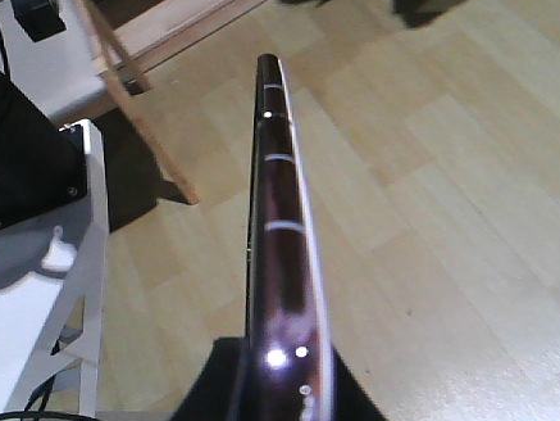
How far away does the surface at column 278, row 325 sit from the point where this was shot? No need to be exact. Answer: Depth: 98mm.
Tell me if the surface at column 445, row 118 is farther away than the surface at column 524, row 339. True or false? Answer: true
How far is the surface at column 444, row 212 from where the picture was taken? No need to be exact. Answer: 1287mm, roughly.
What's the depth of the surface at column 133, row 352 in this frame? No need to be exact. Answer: Roughly 1332mm.
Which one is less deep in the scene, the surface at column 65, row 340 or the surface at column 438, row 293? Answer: Pretty sure it's the surface at column 65, row 340.
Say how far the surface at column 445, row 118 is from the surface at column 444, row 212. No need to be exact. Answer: Looks like 240mm.
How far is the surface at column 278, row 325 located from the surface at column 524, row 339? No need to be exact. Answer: Around 1121mm, point to point.
